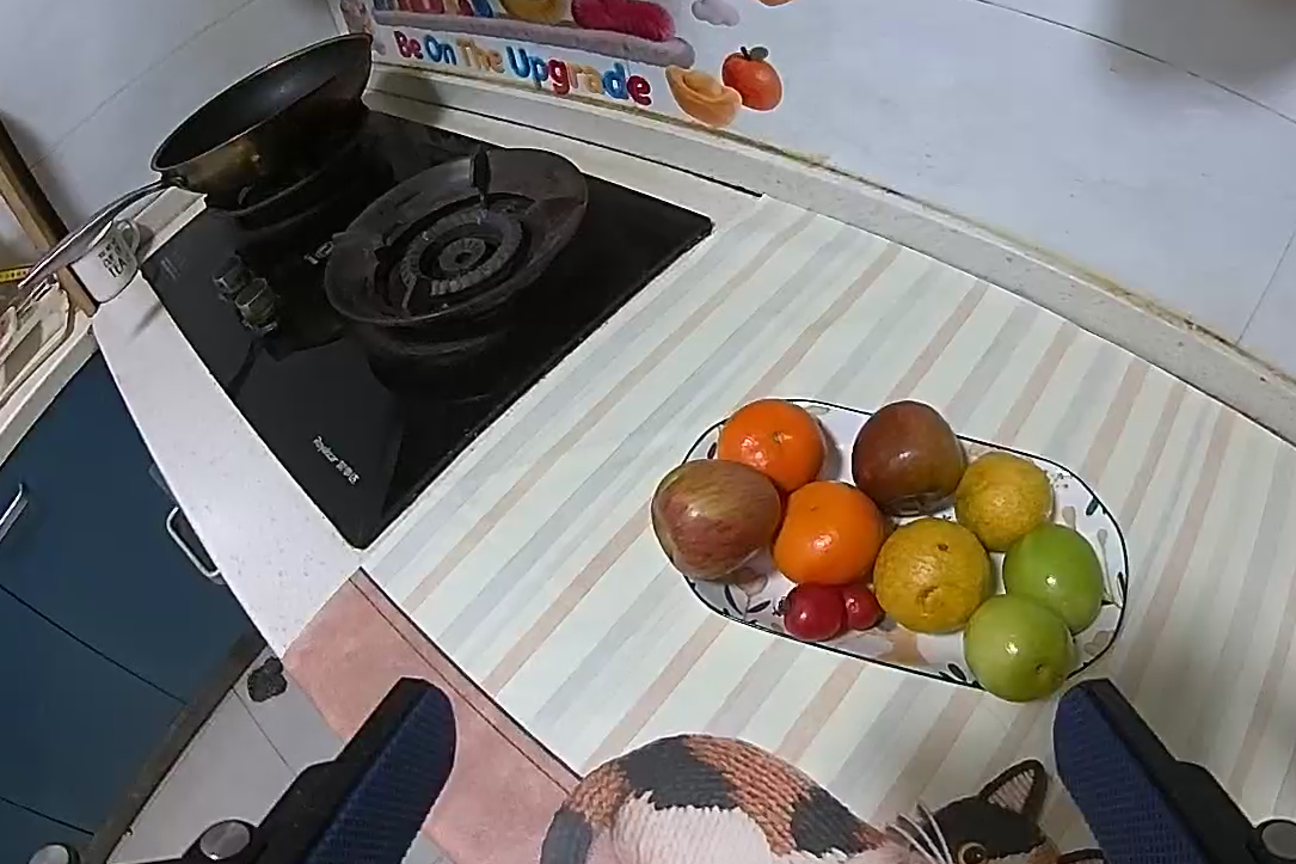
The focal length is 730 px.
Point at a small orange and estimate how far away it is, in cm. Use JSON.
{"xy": [828, 539], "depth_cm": 37.8}
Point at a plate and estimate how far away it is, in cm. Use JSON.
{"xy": [748, 598], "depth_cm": 41.0}
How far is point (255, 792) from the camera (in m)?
1.06
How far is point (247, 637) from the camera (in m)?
1.18
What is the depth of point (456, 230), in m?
0.61
